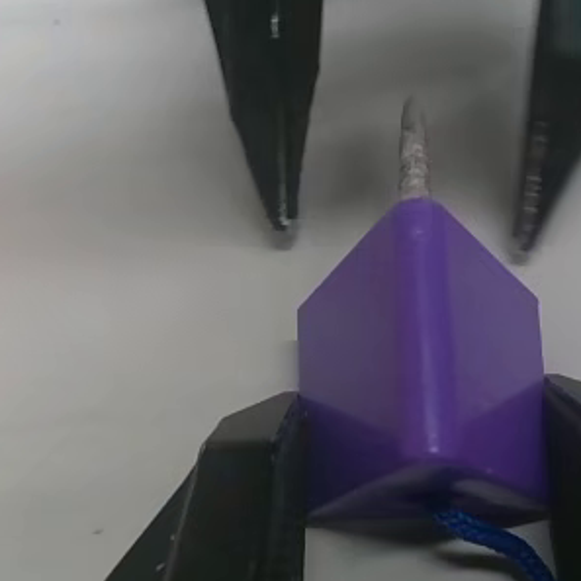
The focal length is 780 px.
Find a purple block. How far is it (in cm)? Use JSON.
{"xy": [421, 368], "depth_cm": 7.8}
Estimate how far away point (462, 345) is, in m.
0.082
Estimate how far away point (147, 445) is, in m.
0.104
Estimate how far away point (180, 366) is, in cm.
11.0
